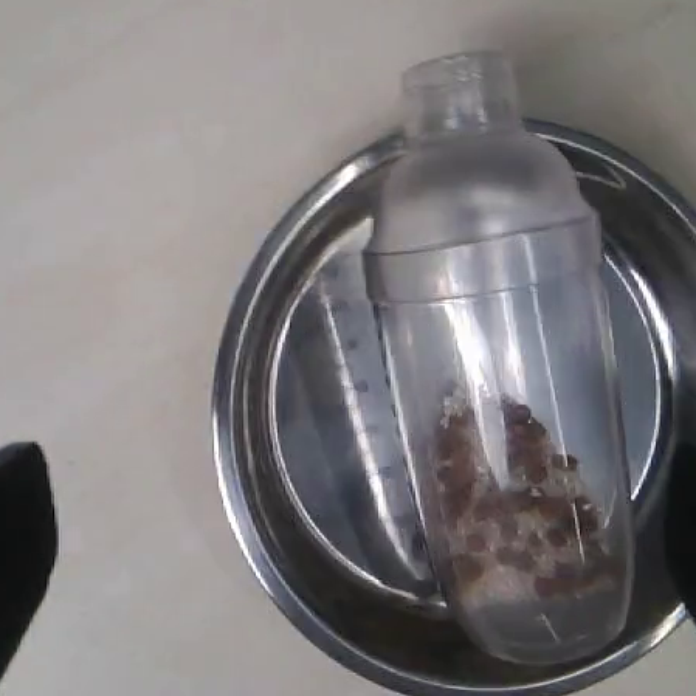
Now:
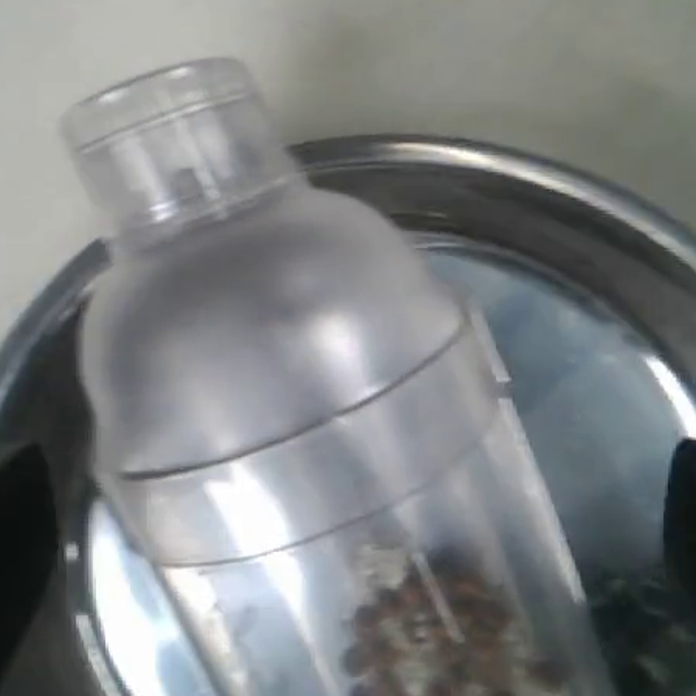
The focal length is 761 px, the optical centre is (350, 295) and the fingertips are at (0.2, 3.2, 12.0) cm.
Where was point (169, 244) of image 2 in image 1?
[446, 143]
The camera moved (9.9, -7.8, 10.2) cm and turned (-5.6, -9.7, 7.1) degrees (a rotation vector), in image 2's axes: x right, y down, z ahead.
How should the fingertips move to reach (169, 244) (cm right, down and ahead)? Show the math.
In image 1: (446, 143)
Lens distortion: small
With the camera's turn undone = (446, 143) rotated by (5.6, 9.7, -7.1) degrees = (559, 37)
Shift in x = 559 − 169 = 390 px
Pixels from centre = 559 − 350 = 209 px
Depth = (focal length × move right − pixels from centre × move ahead) / shift = (761 × 9.9 − 209 × 10.2) / 390 = (7533.9 − 2131.8) / 390 = 5402.1 / 390 = 13.9 cm
Right of the camera = (x − centre x) × depth / focal length = (169 − 350) × 13.9 / 761 = -3.3 cm
Down from the camera = (y − centre y) × depth / focal length = (244 − 295) × 13.9 / 761 = -0.9 cm
From the fingertips = (right, down, depth) − fingertips = (-3.3, -0.9, 13.9) − (0.2, 3.2, 12.0) = (-3.5, -4.1, 1.9) cm
Would the fingertips close on that exact spot? no
